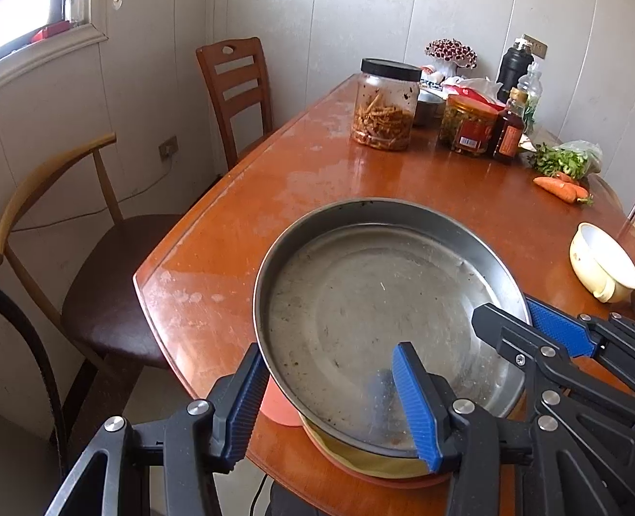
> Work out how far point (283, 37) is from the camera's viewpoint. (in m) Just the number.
1.018
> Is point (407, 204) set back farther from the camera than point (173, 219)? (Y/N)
N
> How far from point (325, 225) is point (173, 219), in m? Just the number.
0.759
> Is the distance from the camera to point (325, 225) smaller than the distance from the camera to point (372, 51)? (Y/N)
Y
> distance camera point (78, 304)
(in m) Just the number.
0.553
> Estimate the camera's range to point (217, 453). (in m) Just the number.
0.062
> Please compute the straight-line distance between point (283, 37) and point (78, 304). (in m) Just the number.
1.231
